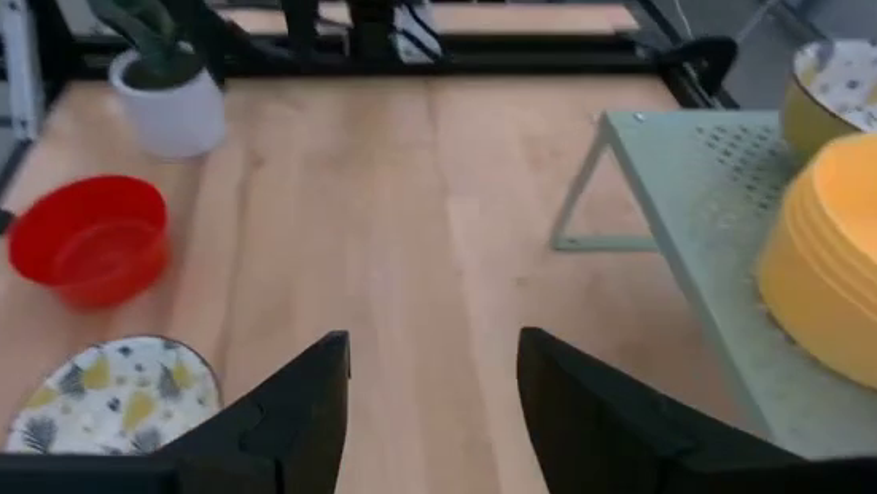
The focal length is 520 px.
For a two-finger grasp, how wide is the red mini bowl?
11.7 centimeters
Compute the depth of the red mini bowl in camera coordinates.
44.6 centimeters
